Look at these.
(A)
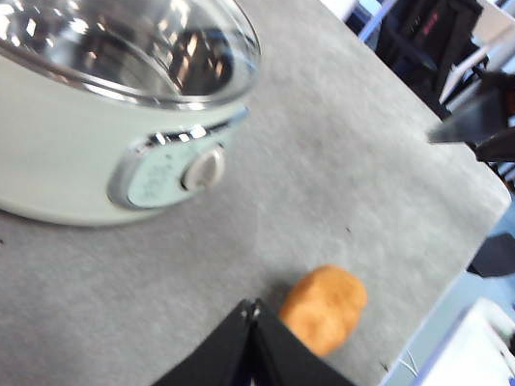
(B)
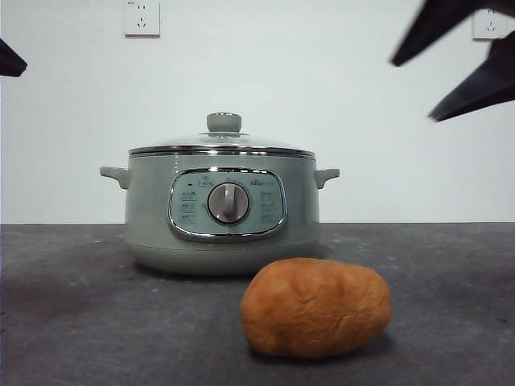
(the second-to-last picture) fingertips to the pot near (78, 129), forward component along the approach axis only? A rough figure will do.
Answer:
13 cm
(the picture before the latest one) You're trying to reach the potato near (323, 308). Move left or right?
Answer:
right
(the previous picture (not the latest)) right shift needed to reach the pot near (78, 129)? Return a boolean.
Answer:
false
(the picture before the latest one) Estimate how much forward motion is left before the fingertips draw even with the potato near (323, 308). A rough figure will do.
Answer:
19 cm
